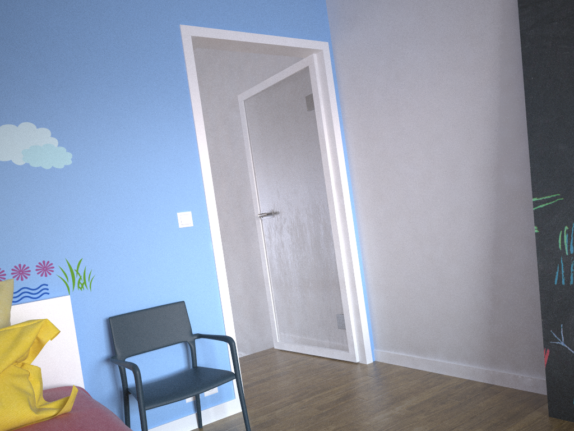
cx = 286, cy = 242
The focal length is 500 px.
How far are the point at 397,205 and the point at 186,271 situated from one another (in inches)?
51.5

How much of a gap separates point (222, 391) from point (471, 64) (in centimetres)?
212

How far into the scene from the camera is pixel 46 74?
2.29 meters

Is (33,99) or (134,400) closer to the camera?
(33,99)

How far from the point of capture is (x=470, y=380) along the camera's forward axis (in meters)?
2.71

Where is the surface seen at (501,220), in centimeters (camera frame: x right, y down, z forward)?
(106, -11, 245)

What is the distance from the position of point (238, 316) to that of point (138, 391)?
2.89m

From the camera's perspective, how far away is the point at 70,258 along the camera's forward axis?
2.30m

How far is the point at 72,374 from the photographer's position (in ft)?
7.22

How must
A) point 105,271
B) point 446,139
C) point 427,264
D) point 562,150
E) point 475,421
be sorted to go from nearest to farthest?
1. point 562,150
2. point 475,421
3. point 105,271
4. point 446,139
5. point 427,264

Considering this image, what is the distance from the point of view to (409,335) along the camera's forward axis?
3056mm

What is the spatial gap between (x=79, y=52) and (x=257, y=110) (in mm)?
1645

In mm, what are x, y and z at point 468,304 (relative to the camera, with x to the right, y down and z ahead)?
(979, 331, 2670)

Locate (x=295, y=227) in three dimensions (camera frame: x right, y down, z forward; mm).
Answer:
(64, -116, 3650)

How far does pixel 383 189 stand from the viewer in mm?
3068

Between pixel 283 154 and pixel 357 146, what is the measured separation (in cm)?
65

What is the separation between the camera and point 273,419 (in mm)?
2559

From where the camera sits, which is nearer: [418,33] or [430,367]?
[418,33]

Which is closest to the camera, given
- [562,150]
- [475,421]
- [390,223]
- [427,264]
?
[562,150]

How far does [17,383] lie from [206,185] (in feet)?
4.63

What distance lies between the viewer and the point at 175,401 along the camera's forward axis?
6.91 ft

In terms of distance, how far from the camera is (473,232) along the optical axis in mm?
2586
